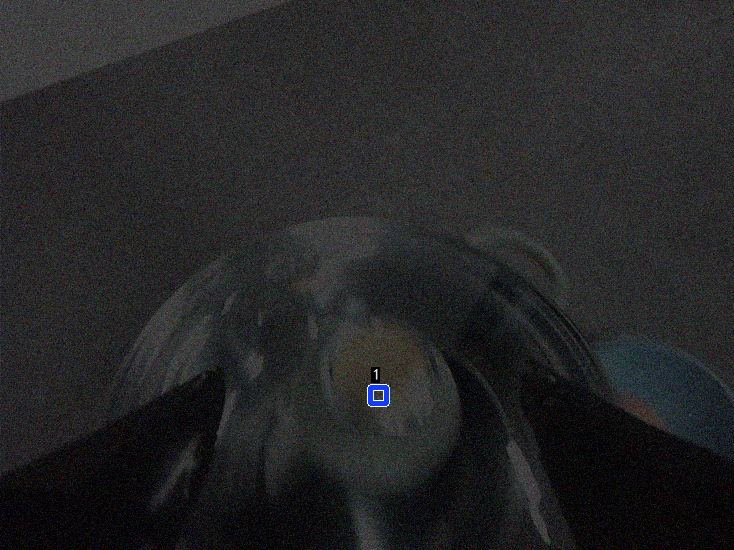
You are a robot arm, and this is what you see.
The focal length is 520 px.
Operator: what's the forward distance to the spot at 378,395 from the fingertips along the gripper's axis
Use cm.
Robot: 5.4 cm
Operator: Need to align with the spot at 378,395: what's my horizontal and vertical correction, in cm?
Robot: 0.1 cm right and 4.0 cm down
